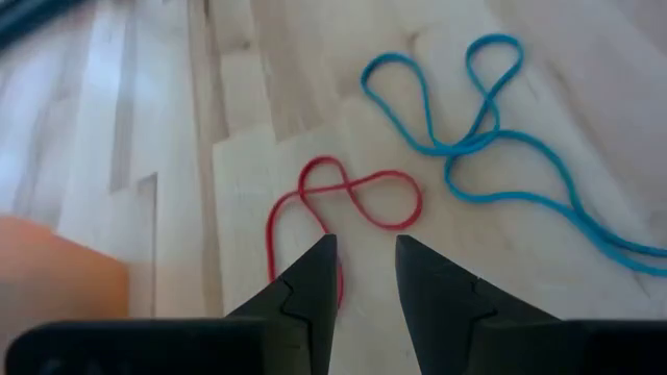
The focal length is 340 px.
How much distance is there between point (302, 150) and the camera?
0.19 m

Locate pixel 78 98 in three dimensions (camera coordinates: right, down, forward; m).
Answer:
(-0.228, -0.082, 0.295)

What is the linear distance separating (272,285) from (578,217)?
0.12m

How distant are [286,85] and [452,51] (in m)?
0.10

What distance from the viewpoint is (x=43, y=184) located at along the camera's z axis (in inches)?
10.36

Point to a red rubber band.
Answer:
(348,186)

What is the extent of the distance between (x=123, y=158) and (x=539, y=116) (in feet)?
0.85

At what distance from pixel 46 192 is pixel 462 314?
1.040 ft

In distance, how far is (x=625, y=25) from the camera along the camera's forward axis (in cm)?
14.9

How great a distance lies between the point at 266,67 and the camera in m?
0.22

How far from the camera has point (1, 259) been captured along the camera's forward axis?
0.452 feet

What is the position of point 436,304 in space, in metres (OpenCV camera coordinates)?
(0.022, 0.025, 0.073)

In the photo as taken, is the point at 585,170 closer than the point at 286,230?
Yes

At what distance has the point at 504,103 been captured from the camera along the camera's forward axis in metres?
0.15

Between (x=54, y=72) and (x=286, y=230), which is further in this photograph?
(x=54, y=72)

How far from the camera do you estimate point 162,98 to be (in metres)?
0.25

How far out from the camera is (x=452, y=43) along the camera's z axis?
0.18 m

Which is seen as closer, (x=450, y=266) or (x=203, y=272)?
(x=450, y=266)
